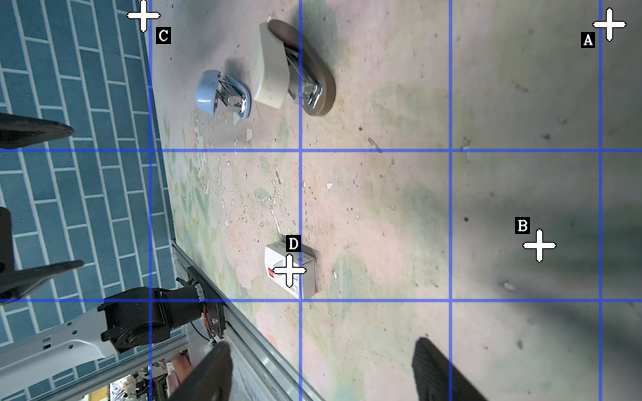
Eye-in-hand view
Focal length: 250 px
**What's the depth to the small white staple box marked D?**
Depth: 20.7 cm.

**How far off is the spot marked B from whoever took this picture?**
I'd estimate 9.6 cm.

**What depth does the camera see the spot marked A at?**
Roughly 7.8 cm from the viewpoint.

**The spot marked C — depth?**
Its depth is about 58.6 cm.

